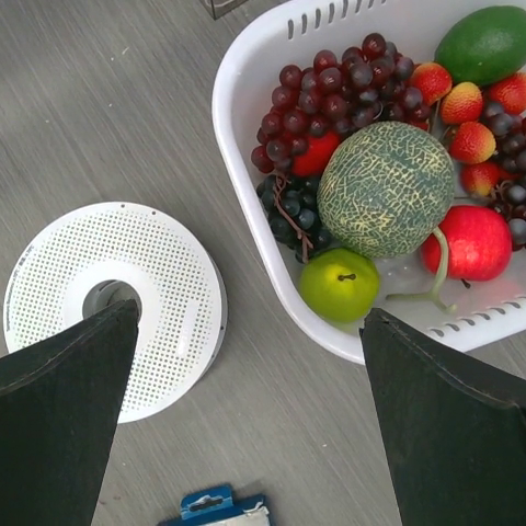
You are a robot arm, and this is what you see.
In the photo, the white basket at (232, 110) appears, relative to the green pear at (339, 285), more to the left.
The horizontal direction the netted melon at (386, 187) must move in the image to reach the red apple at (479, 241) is right.
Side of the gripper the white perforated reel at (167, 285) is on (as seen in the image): left
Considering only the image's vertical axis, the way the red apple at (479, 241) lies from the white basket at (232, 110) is down.
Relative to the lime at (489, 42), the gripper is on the left.
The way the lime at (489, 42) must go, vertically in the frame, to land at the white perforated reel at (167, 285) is down.
